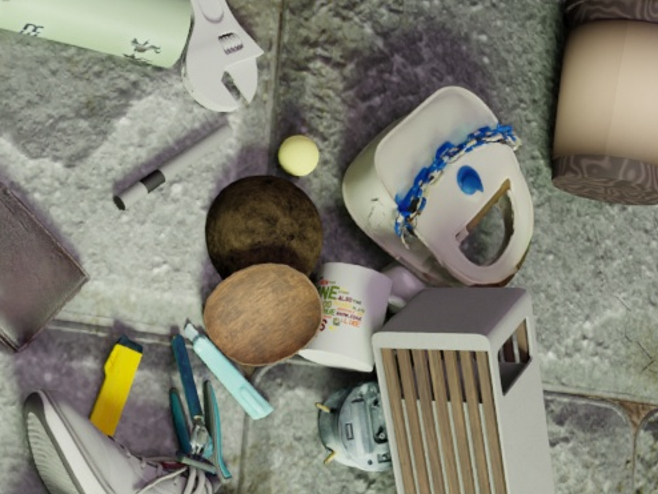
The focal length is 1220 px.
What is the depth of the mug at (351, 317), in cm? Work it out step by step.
Opposite edges: (361, 265), (334, 367)
Physical size across the view ≈ 10.4 cm
Apparent size = √((361 - 334)² + (367 - 265)²) = 106 px
Depth = focal length × physical size / apparent size = 1220 × 10.4 / 106 = 119.7 cm
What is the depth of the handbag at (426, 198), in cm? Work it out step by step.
Opposite edges: (447, 86), (447, 286)
Physical size across the view ≈ 20.2 cm
Apparent size = 286 - 86 = 200 px
Depth = focal length × physical size / apparent size = 1220 × 20.2 / 200 = 123.2 cm
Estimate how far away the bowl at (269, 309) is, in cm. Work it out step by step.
Opposite edges: (202, 315), (322, 315)
Physical size across the view ≈ 11.4 cm
Apparent size = 322 - 202 = 120 px
Depth = focal length × physical size / apparent size = 1220 × 11.4 / 120 = 115.9 cm
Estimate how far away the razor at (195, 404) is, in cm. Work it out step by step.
Opposite edges: (181, 335), (200, 459)
Physical size across the view ≈ 11.4 cm
Apparent size = √((200 - 181)² + (459 - 335)²) = 125 px
Depth = focal length × physical size / apparent size = 1220 × 11.4 / 125 = 111.3 cm
